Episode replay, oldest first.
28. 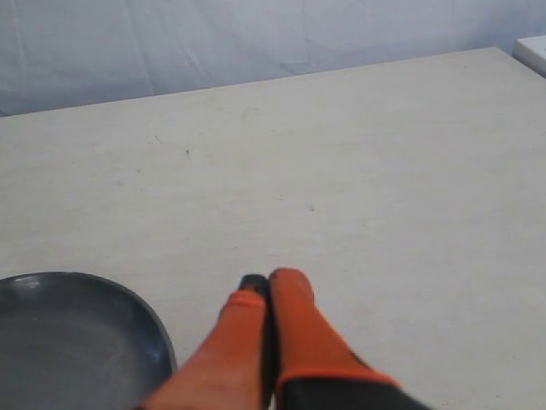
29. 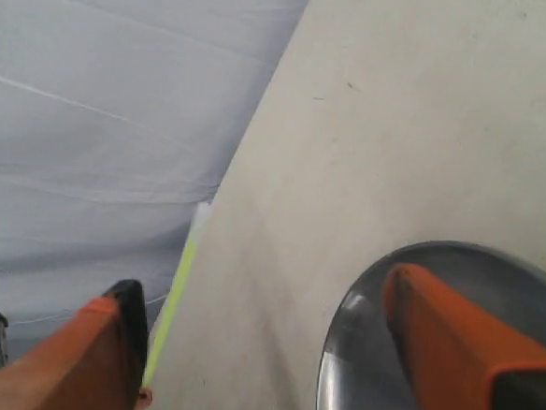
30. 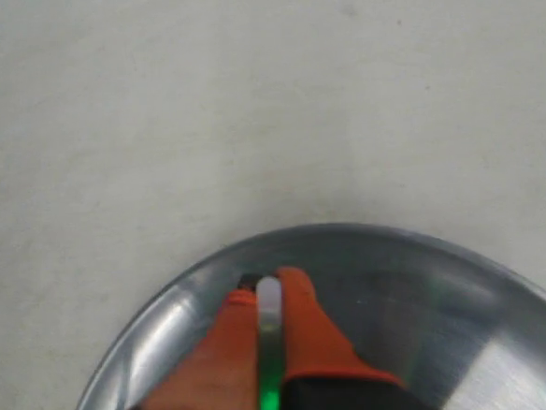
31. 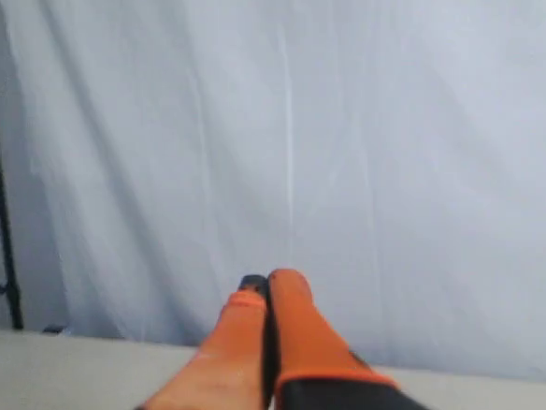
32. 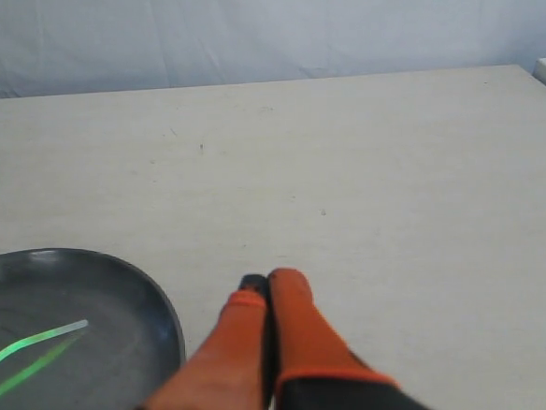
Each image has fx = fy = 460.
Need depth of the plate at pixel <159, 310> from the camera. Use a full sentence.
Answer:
The distance from the camera to the plate at pixel <159, 310> is 33.2cm.
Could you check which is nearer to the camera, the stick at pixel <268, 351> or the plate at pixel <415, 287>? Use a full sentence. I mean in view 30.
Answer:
Of the stick at pixel <268, 351> and the plate at pixel <415, 287>, the camera is closer to the stick.
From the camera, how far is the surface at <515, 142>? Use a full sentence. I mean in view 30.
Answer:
The distance between the camera and the surface at <515, 142> comes out to 22.3cm.
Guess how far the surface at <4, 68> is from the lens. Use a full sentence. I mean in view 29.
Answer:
In camera coordinates, the surface at <4, 68> has a depth of 57.3cm.
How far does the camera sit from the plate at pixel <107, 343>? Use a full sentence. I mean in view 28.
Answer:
Relative to the camera, the plate at pixel <107, 343> sits at a depth of 33.5cm.
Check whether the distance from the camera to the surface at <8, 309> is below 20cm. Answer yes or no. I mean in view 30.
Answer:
no
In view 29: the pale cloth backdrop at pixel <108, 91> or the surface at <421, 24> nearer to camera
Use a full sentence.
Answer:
Looking at the pale cloth backdrop at pixel <108, 91> and the surface at <421, 24>, the camera sits closer to the surface at <421, 24>.
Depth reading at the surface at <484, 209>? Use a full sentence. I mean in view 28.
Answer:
The range from the camera to the surface at <484, 209> is 40.5cm.
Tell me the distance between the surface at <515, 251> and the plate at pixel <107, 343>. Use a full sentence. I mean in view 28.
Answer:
The actual distance between the surface at <515, 251> and the plate at pixel <107, 343> is close to 31.4cm.
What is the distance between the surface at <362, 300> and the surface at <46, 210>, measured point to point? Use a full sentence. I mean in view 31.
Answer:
The distance of the surface at <362, 300> from the surface at <46, 210> is about 69.5cm.
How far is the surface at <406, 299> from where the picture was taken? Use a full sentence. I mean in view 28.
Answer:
The image puts the surface at <406, 299> at a depth of 34.0cm.
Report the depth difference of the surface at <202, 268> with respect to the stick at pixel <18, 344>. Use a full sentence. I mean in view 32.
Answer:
The distance from the camera to the surface at <202, 268> minus the distance to the stick at pixel <18, 344> comes out to 5.1cm.
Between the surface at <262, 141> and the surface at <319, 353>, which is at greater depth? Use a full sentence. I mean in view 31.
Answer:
Checking the surface at <262, 141> against the surface at <319, 353>, the farther from the camera turns out to be the surface at <262, 141>.
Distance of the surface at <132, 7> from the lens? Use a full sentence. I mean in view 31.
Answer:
From the lens, the surface at <132, 7> is about 78.2cm away.
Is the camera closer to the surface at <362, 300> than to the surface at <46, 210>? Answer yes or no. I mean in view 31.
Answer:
yes
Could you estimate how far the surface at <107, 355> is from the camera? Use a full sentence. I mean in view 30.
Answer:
The distance between the camera and the surface at <107, 355> comes out to 24.8cm.
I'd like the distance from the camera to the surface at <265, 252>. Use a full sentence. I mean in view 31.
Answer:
The range from the camera to the surface at <265, 252> is 81.3cm.
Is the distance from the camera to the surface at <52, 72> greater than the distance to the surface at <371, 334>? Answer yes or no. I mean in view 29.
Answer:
yes
